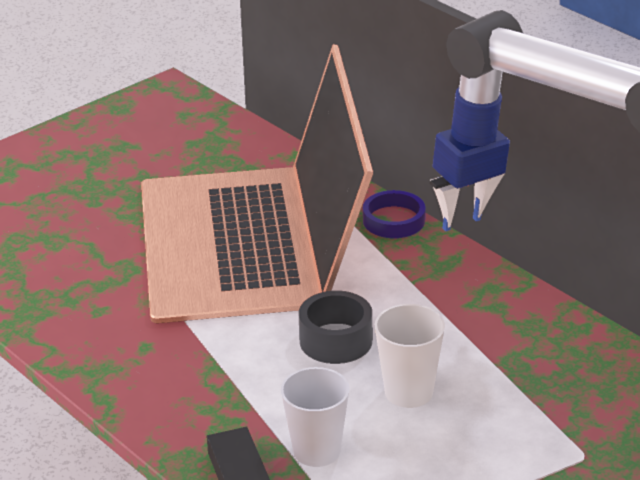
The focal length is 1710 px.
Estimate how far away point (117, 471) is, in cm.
303.1
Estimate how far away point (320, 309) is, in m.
2.305
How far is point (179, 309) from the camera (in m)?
2.340
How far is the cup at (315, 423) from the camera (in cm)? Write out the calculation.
Real size ≈ 12.0 cm
Edge pixels: (315, 367), (315, 466)
Size in pixels = 466 - 367 = 99 px
Distance from the camera = focal length × real size / size in pixels = 1710 × 12.0 / 99 = 207.3 cm
